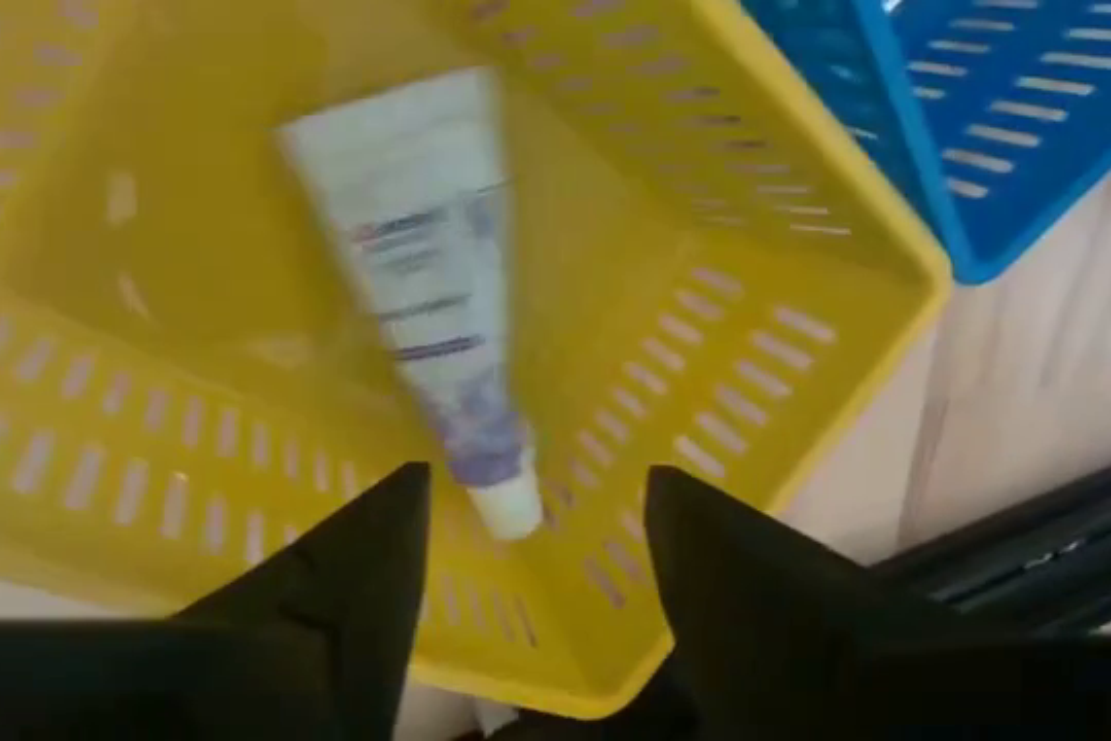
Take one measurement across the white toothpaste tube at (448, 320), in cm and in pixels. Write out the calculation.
True size ≈ 10.0 cm
Edges: (384, 93), (511, 541)
Apparent size = √((511 - 384)² + (541 - 93)²) = 466 px
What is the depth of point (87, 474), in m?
0.102
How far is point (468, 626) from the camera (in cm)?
13.3
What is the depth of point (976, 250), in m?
0.125
